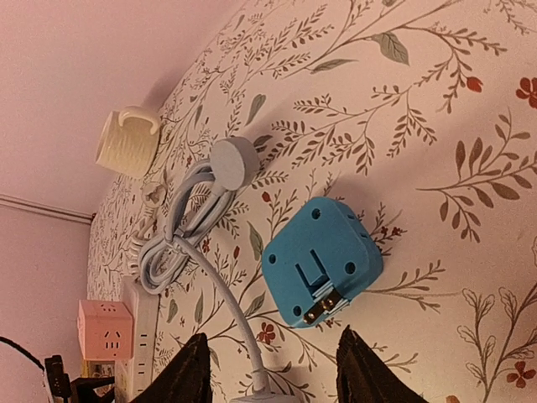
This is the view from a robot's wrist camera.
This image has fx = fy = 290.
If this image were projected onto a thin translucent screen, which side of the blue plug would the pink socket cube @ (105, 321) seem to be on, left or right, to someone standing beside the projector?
left
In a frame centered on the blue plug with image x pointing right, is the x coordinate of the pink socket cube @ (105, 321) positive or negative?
negative
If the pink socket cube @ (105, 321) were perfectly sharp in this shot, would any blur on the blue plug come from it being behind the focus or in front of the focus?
in front of the focus
